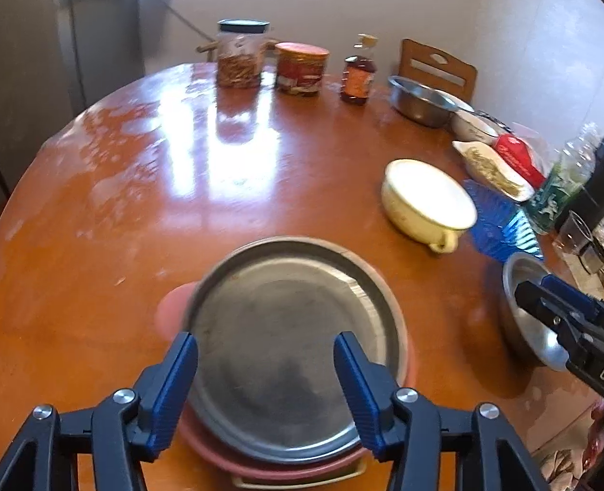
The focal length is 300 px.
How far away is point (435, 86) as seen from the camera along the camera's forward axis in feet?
3.656

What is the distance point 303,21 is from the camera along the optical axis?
1.060 metres

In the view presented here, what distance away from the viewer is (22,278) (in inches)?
7.13

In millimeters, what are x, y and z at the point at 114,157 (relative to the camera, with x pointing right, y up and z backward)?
(-237, 118, -312)

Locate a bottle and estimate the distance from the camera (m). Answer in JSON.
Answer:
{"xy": [357, 75], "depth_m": 0.501}

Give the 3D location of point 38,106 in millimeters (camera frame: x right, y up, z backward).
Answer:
(-777, 446, -545)

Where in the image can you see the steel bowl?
(525, 315)

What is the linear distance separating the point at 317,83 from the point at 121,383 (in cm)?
57.3

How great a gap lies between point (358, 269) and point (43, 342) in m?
0.249

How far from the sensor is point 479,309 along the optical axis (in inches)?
10.52

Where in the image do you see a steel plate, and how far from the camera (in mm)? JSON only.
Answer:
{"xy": [295, 349], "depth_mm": 165}

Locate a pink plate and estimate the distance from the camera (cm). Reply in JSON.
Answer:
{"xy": [271, 467], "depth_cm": 12.7}

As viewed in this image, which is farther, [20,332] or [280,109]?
[280,109]

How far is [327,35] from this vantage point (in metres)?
1.120

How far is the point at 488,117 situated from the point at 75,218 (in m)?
0.925

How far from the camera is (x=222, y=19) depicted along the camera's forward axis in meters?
1.001

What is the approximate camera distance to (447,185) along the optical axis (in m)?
0.328

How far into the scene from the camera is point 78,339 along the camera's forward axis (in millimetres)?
168

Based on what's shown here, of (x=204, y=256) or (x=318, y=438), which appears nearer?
(x=318, y=438)

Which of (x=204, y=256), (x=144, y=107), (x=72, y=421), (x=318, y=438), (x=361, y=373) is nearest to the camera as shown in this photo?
(x=72, y=421)

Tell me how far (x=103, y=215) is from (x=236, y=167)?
16.2 centimetres
